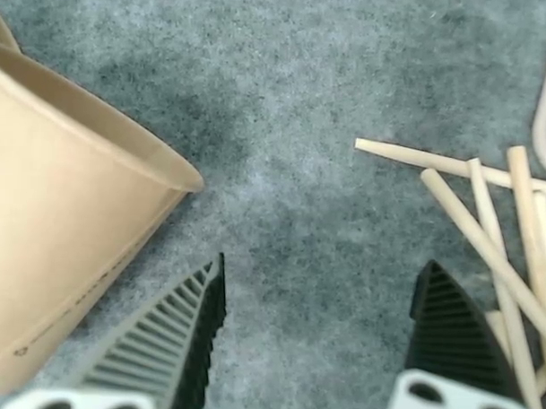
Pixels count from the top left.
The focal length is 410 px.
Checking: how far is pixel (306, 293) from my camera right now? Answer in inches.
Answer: 5.9 inches.
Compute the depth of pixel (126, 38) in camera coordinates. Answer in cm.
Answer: 17.3 centimetres.
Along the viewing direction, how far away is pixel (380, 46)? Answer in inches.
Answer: 6.5 inches.
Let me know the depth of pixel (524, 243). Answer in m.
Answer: 0.142 metres.
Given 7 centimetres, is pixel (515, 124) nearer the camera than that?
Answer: Nope.
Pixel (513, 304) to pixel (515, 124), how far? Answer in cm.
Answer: 6.7 centimetres.
